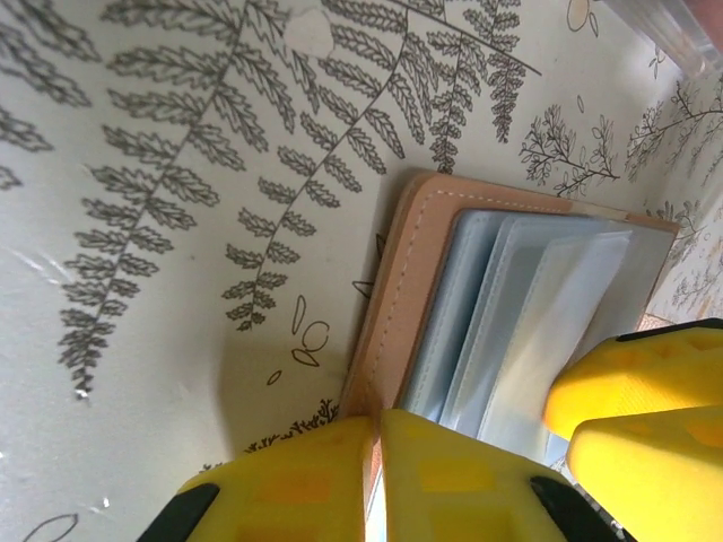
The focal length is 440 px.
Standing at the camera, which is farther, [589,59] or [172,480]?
[589,59]

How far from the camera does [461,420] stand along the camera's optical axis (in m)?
0.108

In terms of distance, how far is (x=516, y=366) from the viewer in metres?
0.117

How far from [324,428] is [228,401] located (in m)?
0.020

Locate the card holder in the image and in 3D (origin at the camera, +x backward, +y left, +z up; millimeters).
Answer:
(390, 283), at (-80, -5, -2)

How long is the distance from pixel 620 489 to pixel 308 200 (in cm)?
10.0

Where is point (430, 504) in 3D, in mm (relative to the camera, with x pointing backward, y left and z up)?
(-58, -9, -31)

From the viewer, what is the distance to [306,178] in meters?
0.065

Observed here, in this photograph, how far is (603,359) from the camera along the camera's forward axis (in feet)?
0.453

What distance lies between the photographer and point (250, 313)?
0.221ft

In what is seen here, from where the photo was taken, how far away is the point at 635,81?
122 millimetres

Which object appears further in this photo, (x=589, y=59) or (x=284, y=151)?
(x=589, y=59)

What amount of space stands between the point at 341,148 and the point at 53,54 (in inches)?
1.44

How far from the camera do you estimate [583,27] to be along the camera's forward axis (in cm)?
9.7

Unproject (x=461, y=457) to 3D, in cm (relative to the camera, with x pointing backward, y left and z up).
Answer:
(-7.0, -1.5, -3.0)

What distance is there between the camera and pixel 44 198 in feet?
0.150

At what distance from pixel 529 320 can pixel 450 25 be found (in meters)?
0.072

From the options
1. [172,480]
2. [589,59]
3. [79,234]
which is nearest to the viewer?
[79,234]
